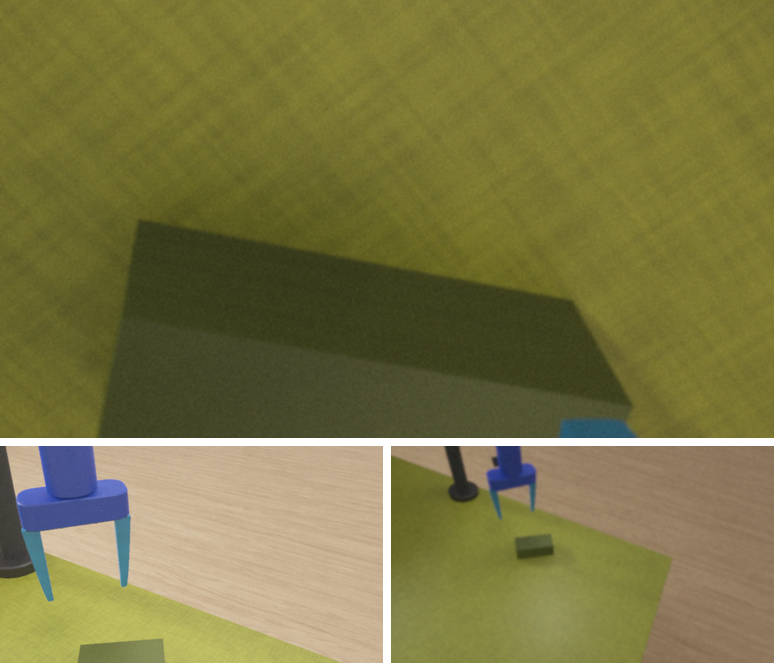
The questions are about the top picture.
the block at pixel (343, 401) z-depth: 187 millimetres
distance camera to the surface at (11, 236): 201 millimetres
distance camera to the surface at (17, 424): 224 millimetres
